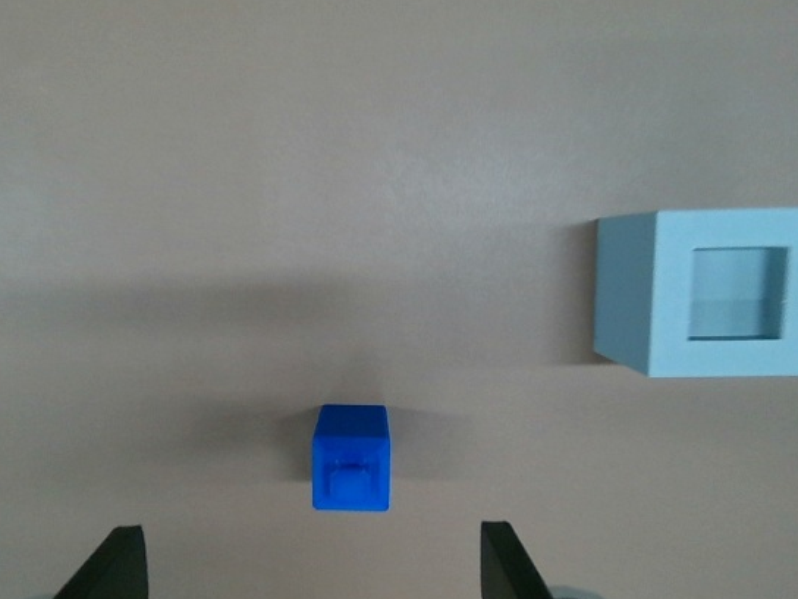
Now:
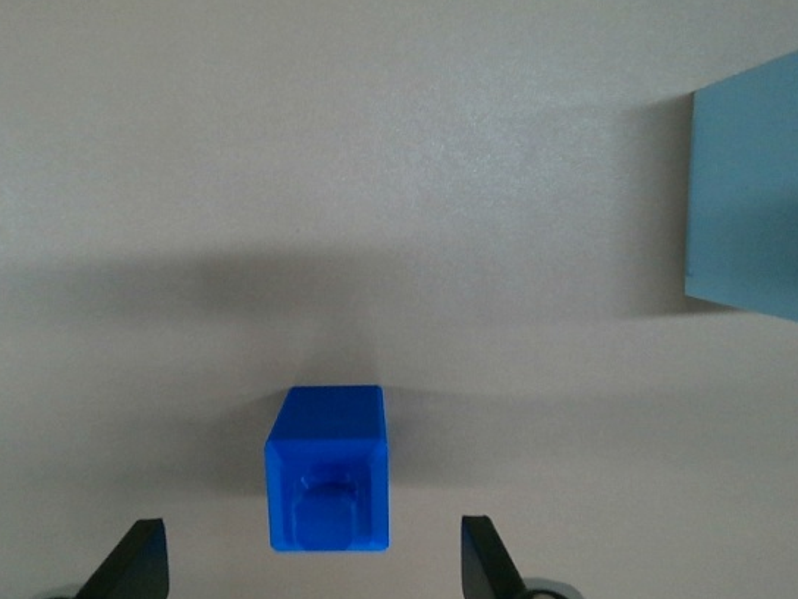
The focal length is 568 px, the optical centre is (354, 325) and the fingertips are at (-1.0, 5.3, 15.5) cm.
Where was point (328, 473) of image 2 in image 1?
[352, 457]
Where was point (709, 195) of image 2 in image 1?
[606, 288]
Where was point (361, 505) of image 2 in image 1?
[373, 479]
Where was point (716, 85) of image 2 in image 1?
[611, 219]
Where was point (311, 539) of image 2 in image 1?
[341, 500]
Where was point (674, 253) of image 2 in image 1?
[585, 323]
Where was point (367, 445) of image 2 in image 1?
[378, 442]
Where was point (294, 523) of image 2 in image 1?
[330, 489]
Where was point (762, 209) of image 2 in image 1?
[628, 303]
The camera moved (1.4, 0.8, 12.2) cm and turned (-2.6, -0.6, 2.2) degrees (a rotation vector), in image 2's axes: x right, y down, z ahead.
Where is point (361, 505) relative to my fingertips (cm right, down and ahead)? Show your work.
Match in image 1: (373, 479)
Lens distortion: small
Corrected for the turn = (373, 479) rotated by (2.6, 0.6, -2.2) degrees = (384, 451)
Disparity in y = 451 − 505 = -54 px
Pixels from centre = 451 − 325 = 126 px
Depth = (focal length × move down − pixels from centre × move ahead) / disparity = (568 × 0.8 − 126 × 12.2) / (-54) = (454.4 − 1537.2) / (-54) = -1082.8 / (-54) = 20.1 cm
Right of the camera = (x − centre x) × depth / focal length = (361 − 354) × 20.1 / 568 = 0.2 cm
Down from the camera = (y − centre y) × depth / focal length = (505 − 325) × 20.1 / 568 = 6.4 cm
From the fingertips = (right, down, depth) − fingertips = (0.2, 6.4, 20.1) − (-1.0, 5.3, 15.5) = (1.2, 1.1, 4.6) cm
Between the fingers? no
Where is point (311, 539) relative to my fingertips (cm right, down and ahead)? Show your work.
Match in image 1: (341, 500)
Lens distortion: small
Corrected for the turn = (341, 500) rotated by (2.6, 0.6, -2.2) degrees = (353, 472)
Disparity in y = 472 − 539 = -67 px
Pixels from centre = 472 − 325 = 147 px
Depth = (focal length × move down − pixels from centre × move ahead) / disparity = (568 × 0.8 − 147 × 12.2) / (-67) = (454.4 − 1793.4) / (-67) = -1339 / (-67) = 20.0 cm
Right of the camera = (x − centre x) × depth / focal length = (311 − 354) × 20.0 / 568 = -1.5 cm
Down from the camera = (y − centre y) × depth / focal length = (539 − 325) × 20.0 / 568 = 7.5 cm
From the fingertips = (right, down, depth) − fingertips = (-1.5, 7.5, 20.0) − (-1.0, 5.3, 15.5) = (-0.5, 2.2, 4.5) cm
Between the fingers? no
